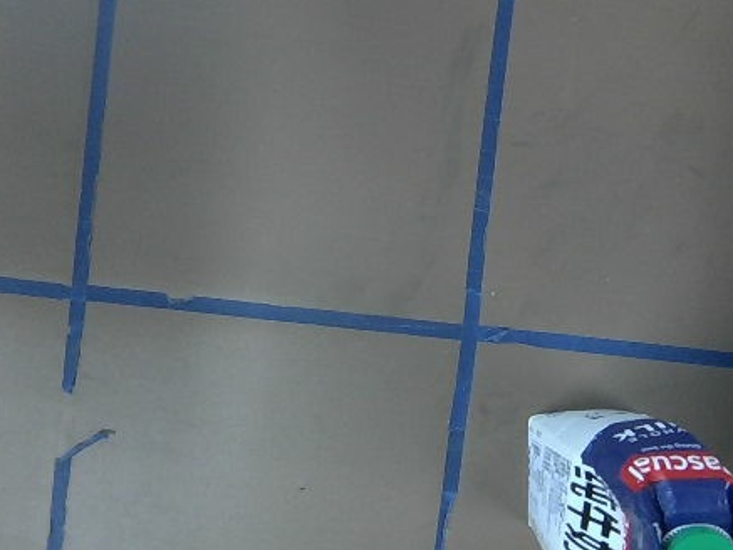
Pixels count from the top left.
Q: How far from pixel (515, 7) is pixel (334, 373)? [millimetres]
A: 252
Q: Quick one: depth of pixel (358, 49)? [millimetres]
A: 484
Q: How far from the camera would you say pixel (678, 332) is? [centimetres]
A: 47.7
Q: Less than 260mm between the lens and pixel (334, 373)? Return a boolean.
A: False
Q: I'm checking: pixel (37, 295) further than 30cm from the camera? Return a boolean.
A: True
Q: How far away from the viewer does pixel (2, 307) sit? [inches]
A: 19.7
